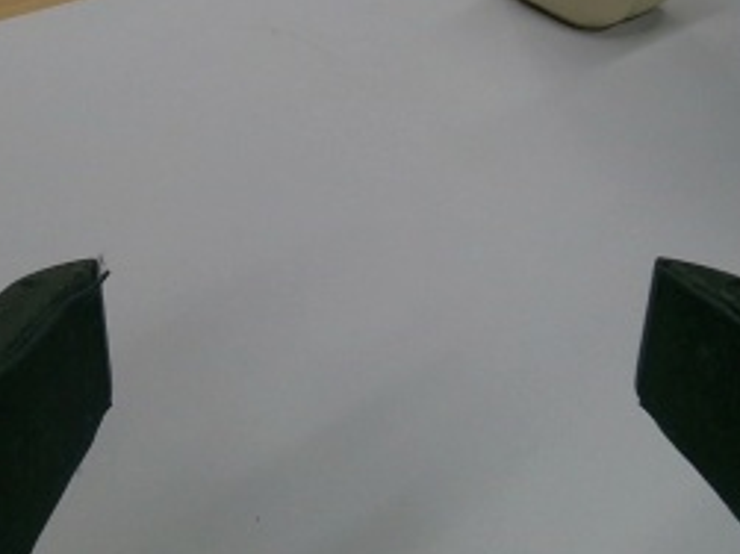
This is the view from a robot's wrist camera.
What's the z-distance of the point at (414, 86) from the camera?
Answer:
~32.1cm.
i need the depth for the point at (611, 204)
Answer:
~27.1cm.
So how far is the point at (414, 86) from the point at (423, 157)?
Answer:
~5.7cm.
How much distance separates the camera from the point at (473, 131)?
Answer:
~29.9cm.
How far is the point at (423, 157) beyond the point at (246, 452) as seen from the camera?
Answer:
~9.7cm.
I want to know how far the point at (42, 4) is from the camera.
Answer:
~39.5cm.
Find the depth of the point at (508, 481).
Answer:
~18.8cm.
